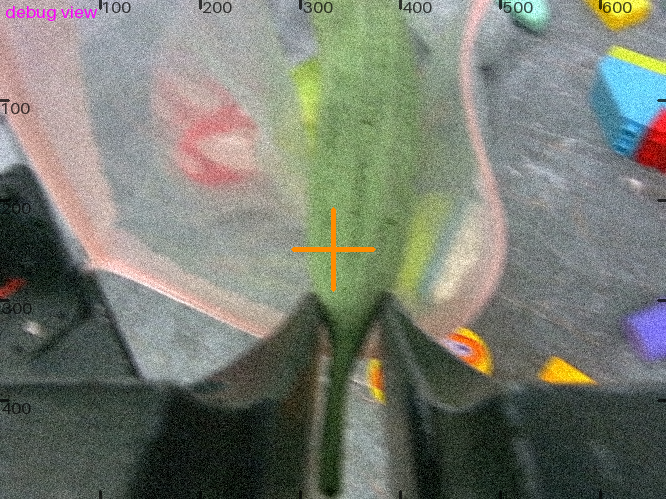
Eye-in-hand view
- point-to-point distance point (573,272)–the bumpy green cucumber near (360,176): 19.0 cm
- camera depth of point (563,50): 32.8 cm
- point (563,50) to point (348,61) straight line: 27.6 cm
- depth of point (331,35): 13.6 cm
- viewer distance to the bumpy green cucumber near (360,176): 13.2 cm
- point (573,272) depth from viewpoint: 26.0 cm
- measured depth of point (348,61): 13.1 cm
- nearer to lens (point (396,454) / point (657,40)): point (396,454)
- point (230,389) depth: 7.2 cm
